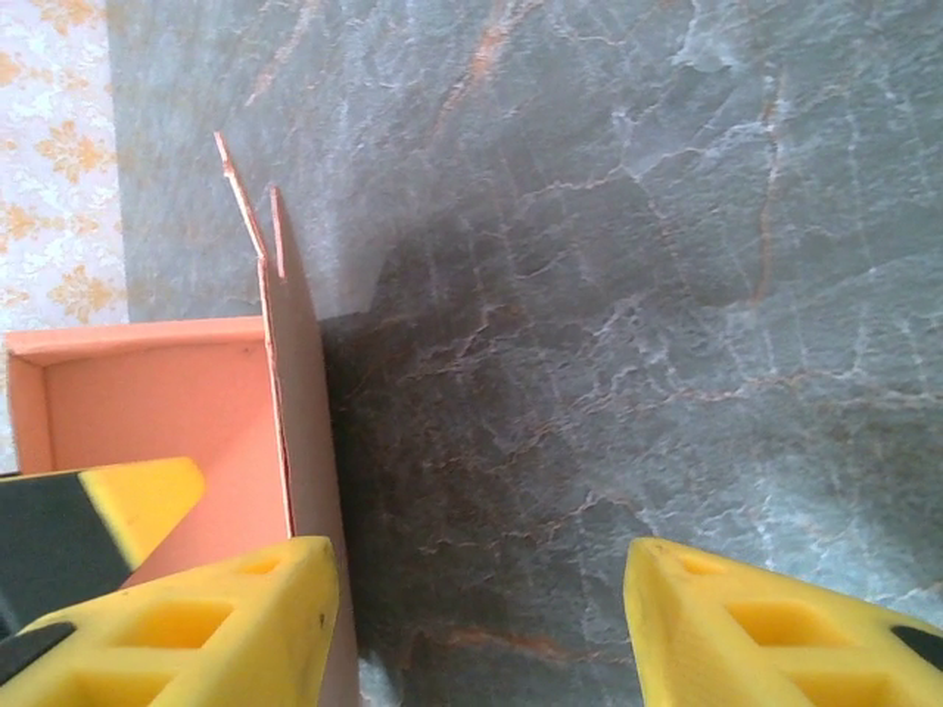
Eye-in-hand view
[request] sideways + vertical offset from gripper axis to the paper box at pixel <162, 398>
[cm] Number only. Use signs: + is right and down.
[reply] [-12.5, 4.4]
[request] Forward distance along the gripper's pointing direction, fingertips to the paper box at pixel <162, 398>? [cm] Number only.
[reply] 12.6
